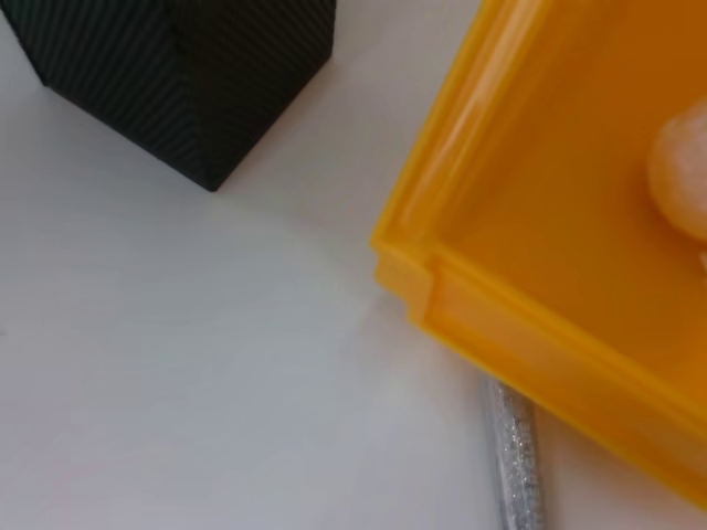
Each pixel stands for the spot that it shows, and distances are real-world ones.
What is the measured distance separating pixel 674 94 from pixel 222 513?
0.682 ft

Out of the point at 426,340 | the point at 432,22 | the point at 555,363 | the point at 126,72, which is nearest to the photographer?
the point at 555,363

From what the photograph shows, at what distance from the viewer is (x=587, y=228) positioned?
0.223m

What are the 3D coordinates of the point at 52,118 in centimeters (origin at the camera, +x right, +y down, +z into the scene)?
(-10.2, -4.9, 22.4)

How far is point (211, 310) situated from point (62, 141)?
0.077 m

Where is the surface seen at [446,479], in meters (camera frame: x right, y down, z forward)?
(0.025, 0.061, 0.194)

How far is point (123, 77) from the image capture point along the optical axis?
18.6 cm

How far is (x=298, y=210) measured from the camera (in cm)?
22.1

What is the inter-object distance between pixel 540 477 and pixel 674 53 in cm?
16.3

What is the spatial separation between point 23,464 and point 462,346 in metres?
0.123

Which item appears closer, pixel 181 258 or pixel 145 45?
pixel 145 45

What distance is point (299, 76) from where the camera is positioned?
0.739 feet

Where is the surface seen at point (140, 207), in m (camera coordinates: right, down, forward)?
(-0.071, -0.019, 0.216)

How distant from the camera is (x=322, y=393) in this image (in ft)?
0.654

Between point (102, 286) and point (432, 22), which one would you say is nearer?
point (102, 286)

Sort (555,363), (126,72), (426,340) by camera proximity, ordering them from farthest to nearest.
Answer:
(426,340), (126,72), (555,363)

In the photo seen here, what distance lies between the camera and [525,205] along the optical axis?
0.735 ft

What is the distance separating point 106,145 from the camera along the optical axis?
0.729ft

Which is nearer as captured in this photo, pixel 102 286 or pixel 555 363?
pixel 555 363

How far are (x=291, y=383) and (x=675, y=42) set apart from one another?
7.41 inches

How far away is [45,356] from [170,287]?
0.130ft

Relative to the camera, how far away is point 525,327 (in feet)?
0.489

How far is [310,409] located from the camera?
19.7cm
